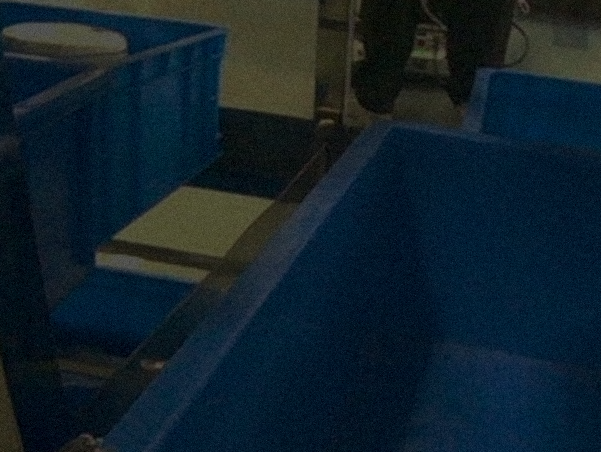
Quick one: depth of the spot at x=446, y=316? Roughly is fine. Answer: 651 mm.
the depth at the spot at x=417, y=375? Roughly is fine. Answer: About 610 mm from the camera.
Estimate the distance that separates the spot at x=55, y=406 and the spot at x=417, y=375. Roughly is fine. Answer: About 305 mm, straight-line.
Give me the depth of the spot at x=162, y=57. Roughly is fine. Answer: Looks like 873 mm.
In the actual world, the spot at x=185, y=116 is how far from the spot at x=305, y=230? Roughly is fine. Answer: About 598 mm, straight-line.
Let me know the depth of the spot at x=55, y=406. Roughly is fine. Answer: It's roughly 375 mm from the lens.
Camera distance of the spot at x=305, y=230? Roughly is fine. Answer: I'd say 412 mm.
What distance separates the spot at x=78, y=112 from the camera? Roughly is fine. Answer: 659 mm from the camera.
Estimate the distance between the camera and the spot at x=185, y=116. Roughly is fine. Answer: It's roughly 982 mm from the lens.
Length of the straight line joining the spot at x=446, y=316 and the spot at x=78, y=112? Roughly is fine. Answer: That's roughly 320 mm.
